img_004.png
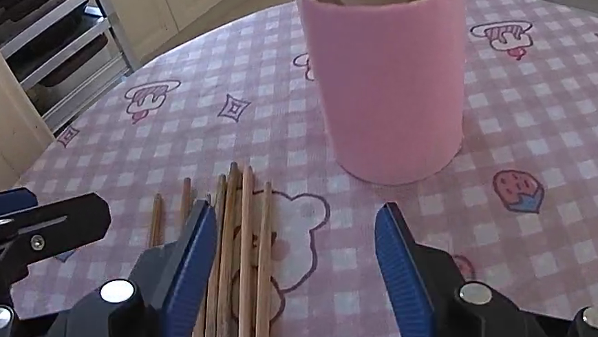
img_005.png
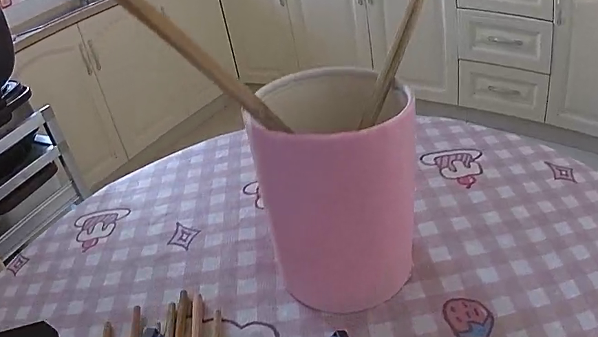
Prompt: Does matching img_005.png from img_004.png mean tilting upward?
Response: Yes

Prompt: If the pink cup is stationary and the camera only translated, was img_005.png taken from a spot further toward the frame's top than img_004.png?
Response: Yes

